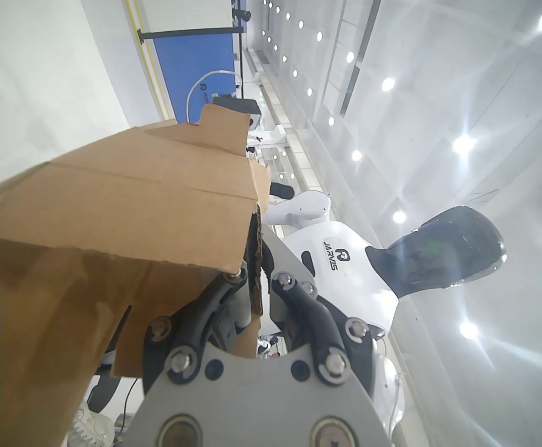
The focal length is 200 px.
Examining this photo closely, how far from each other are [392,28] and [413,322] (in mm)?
5858

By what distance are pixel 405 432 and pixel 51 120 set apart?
20.231ft

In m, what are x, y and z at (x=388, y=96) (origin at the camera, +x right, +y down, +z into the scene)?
(2.712, -2.745, 4.069)

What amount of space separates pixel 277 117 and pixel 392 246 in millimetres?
7194

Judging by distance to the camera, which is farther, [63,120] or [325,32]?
[325,32]

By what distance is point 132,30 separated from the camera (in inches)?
76.73

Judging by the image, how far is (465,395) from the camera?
2946 millimetres

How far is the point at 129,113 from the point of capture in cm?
182.4

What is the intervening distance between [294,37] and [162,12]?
5806 millimetres

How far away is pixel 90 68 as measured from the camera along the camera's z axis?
41.6 cm

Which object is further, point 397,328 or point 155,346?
point 397,328

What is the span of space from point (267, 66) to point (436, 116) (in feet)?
20.056

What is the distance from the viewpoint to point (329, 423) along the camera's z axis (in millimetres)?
47

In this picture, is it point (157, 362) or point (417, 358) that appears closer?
point (157, 362)

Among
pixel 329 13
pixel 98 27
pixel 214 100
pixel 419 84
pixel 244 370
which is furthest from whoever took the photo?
pixel 329 13

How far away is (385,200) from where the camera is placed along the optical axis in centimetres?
443.3

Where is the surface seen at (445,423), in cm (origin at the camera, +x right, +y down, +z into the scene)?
(349.1, 368.1, 325.2)

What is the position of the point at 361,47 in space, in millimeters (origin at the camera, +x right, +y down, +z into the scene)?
(2326, -4082, 4317)

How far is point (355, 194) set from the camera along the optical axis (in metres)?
5.136

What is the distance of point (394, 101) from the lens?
13.058 feet

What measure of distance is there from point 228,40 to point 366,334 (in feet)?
10.277

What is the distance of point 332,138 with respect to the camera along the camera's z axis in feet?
18.789

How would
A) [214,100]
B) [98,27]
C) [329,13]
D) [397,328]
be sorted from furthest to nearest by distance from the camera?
[329,13] → [397,328] → [98,27] → [214,100]
